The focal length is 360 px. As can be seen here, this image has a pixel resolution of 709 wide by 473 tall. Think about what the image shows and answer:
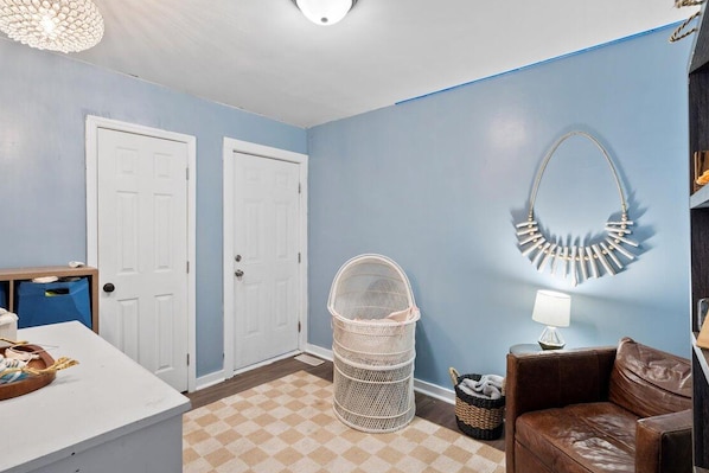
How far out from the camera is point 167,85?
2.61 m

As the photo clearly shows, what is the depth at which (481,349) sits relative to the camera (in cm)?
259

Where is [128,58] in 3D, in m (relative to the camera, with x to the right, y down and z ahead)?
(-1.38, -1.09, 2.19)

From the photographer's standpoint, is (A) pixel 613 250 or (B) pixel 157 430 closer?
(B) pixel 157 430

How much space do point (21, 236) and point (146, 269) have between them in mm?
710

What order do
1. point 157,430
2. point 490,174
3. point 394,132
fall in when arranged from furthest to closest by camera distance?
point 394,132 → point 490,174 → point 157,430

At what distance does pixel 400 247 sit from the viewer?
302cm

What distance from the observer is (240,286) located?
3180 mm

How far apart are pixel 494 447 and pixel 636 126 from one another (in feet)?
6.53

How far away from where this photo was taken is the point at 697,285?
2.76 feet

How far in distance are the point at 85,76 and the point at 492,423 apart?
3.34 metres

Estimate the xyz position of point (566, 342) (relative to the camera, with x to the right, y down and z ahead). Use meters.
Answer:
(1.28, 0.64, 2.21)

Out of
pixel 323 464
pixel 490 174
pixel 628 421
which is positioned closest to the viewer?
pixel 628 421

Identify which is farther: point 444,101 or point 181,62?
point 444,101

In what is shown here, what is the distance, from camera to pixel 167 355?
2.72 meters

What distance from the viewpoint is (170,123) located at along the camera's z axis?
2671 millimetres

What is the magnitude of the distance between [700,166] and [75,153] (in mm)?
2915

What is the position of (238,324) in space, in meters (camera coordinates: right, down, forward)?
(-1.02, 0.77, 3.19)

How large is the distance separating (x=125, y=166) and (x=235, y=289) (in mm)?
1282

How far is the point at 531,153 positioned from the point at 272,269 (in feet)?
7.77

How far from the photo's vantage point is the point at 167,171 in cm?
267

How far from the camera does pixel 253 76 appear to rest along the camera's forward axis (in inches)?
96.3

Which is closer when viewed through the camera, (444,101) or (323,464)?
(323,464)
